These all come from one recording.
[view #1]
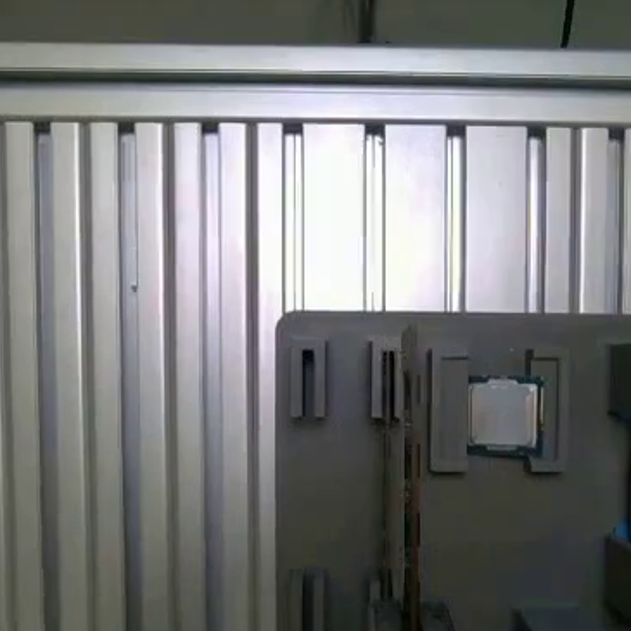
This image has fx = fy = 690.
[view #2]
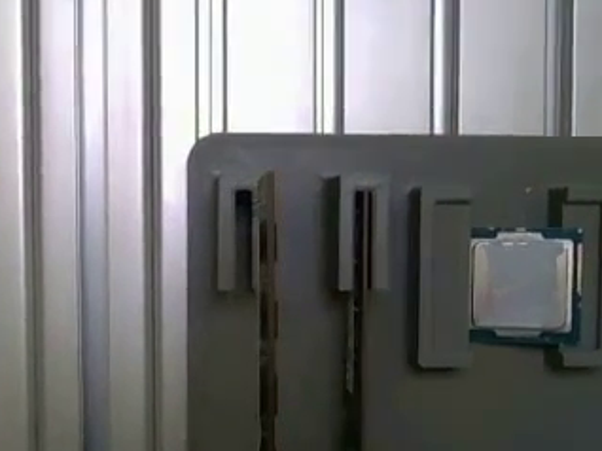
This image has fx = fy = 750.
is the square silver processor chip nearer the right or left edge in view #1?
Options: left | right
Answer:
right
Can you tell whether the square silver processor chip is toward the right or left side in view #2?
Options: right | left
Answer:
right
